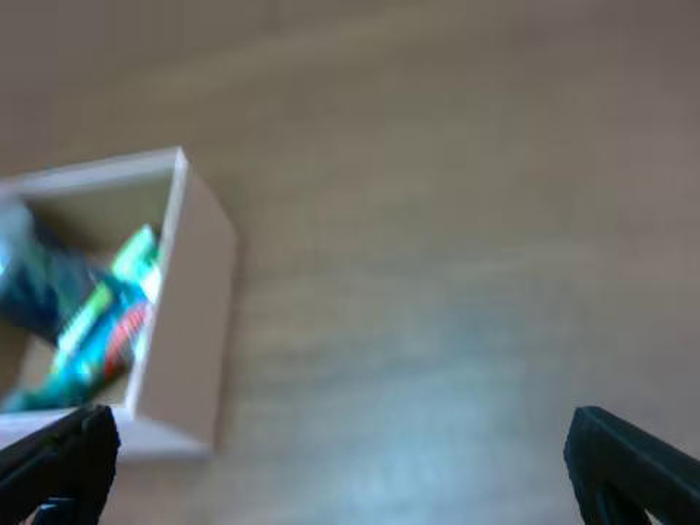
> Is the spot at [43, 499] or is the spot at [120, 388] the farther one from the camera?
spot at [120, 388]
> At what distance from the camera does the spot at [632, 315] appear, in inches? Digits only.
12.7
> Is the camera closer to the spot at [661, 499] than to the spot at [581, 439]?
yes
